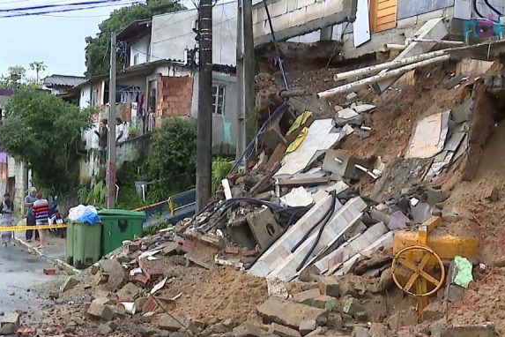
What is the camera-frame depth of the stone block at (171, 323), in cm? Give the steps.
Edge pixels: (157, 319), (182, 327)
Physical size across the line of sight ≈ 33.0 cm
Size in pixels = sqrt((182 - 157)^2 + (327 - 319)^2) = 26 px
Focal length ≈ 670 px
Depth = focal length * physical size / size in pixels = 670 * 33.0 / 26 = 850.4 cm
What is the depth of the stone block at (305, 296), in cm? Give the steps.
Edge pixels: (292, 299), (320, 291)
Physical size across the line of sight ≈ 34.5 cm
Size in pixels = sqrt((320 - 292)^2 + (299 - 291)^2) = 29 px
Depth = focal length * physical size / size in pixels = 670 * 34.5 / 29 = 797.1 cm
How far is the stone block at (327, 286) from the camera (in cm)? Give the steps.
Edge pixels: (318, 285), (340, 285)
Physical size across the line of sight ≈ 26.3 cm
Size in pixels = 340 - 318 = 22 px
Depth = focal length * physical size / size in pixels = 670 * 26.3 / 22 = 801.0 cm
